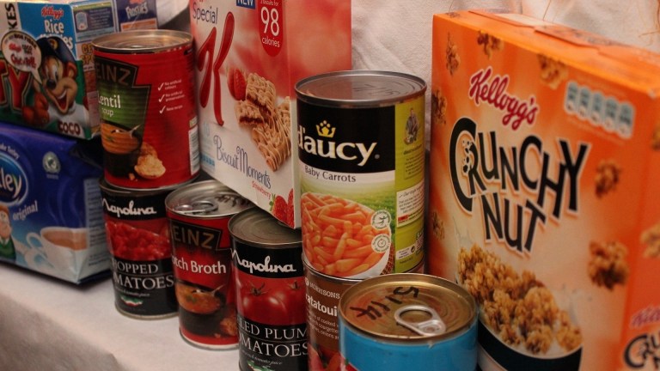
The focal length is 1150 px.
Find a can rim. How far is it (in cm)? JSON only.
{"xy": [424, 282], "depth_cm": 64.3}
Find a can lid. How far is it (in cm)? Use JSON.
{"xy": [408, 307], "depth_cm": 61.8}
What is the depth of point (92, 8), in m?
0.81
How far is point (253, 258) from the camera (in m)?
0.71
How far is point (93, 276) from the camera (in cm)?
88.4
